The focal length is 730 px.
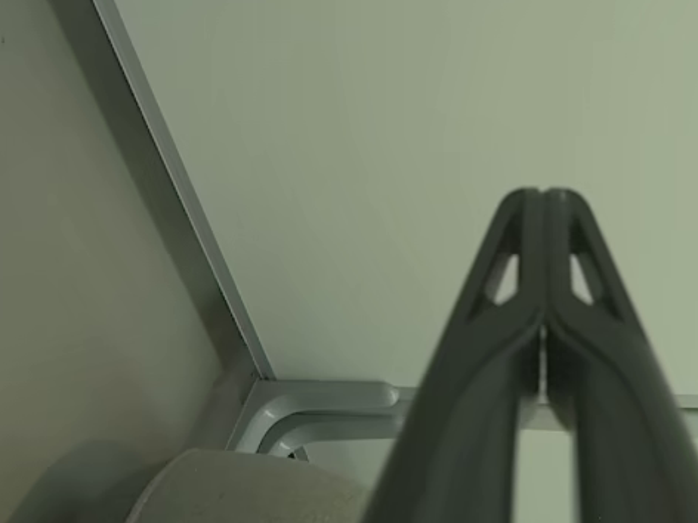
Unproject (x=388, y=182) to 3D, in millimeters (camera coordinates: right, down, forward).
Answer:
(40, -78, 716)

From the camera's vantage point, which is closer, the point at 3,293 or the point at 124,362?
the point at 3,293

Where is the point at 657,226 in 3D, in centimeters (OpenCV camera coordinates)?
(30.0, -3.1, 66.1)

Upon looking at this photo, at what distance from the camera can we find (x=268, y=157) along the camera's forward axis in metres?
0.736

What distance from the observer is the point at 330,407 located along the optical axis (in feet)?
3.215

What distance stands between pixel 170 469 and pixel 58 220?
0.838 ft

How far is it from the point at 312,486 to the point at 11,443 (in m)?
0.256

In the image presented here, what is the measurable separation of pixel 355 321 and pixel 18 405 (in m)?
0.334

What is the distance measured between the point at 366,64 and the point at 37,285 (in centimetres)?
35.4

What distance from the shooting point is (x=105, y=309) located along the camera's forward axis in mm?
802

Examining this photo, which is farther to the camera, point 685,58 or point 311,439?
point 311,439

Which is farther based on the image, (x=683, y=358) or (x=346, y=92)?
(x=683, y=358)

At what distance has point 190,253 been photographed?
0.934m

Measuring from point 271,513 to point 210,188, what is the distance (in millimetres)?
321

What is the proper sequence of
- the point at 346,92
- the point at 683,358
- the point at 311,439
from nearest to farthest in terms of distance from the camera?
the point at 346,92
the point at 683,358
the point at 311,439

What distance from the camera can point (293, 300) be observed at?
87.1 centimetres

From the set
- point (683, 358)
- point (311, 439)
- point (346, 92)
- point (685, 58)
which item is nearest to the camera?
point (685, 58)

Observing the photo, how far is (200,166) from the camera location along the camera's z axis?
0.768m

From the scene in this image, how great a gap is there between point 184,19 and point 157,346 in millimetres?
387

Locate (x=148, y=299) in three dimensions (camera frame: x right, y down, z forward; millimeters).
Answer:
(-211, 38, 867)

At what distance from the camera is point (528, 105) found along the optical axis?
612 millimetres

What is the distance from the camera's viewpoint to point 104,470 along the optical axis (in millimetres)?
813

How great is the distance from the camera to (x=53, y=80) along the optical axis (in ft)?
2.362
